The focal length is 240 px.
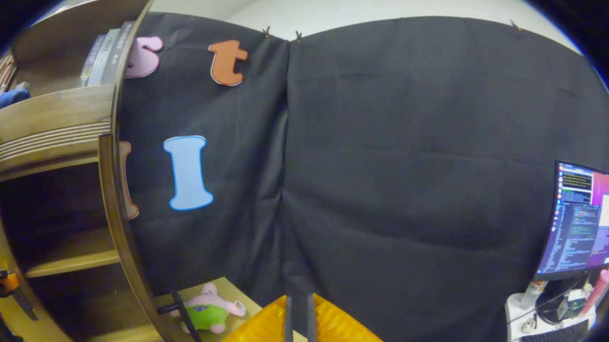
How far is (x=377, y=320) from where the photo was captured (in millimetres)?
734

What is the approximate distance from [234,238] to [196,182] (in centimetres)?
33.7

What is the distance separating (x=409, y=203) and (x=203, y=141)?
79.7 centimetres

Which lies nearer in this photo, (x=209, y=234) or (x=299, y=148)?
(x=209, y=234)

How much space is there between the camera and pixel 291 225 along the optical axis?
108.8cm

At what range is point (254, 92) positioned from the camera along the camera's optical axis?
1.00 metres

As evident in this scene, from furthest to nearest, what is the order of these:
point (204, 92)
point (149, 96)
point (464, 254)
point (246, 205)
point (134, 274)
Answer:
1. point (246, 205)
2. point (204, 92)
3. point (149, 96)
4. point (464, 254)
5. point (134, 274)

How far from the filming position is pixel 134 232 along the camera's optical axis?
628 mm

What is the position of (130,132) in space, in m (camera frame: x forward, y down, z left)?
(0.636, -0.186, 0.611)

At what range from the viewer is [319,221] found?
37.59 inches

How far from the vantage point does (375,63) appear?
76.3 cm

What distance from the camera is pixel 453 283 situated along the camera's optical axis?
0.56 m

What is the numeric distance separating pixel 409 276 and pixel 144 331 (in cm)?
86.9

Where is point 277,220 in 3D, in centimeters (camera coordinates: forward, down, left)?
(111.4, 27.9, 13.4)

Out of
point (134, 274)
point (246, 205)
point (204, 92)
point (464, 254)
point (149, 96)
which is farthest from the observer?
point (246, 205)

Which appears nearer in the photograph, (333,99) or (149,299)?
(149,299)

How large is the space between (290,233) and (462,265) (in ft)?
2.67

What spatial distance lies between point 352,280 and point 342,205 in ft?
1.19

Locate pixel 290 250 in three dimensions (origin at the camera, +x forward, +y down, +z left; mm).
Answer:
(1123, 472, 71)

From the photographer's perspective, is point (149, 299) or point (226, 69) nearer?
point (149, 299)

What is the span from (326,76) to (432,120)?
1.650ft

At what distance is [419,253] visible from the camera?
65.6 cm

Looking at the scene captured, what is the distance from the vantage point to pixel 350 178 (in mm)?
847
